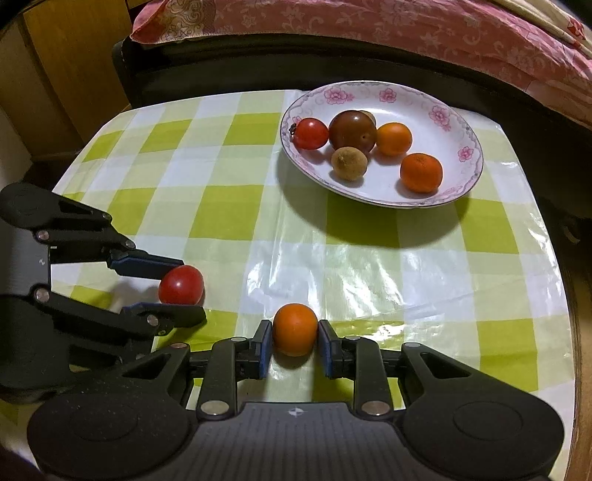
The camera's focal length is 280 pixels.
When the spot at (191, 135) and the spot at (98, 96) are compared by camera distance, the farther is the spot at (98, 96).
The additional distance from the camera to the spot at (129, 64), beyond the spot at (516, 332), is 0.132 m.
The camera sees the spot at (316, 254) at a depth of 0.200 m.
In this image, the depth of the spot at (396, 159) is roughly 0.231 m.
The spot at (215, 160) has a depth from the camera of 0.256 m.
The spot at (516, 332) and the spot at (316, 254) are 0.168 m apart.
